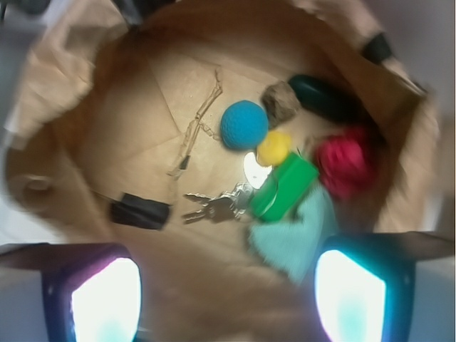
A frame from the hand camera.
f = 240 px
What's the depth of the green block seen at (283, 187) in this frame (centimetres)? Around 20.1 centimetres.
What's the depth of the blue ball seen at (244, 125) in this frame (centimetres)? Around 19.3 centimetres.
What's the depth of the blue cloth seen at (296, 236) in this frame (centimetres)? Around 19.4 centimetres.
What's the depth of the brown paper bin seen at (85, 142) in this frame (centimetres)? Around 21.1 centimetres.
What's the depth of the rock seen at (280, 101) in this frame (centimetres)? Around 20.1 centimetres.
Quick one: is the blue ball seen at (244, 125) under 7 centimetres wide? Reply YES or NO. YES.
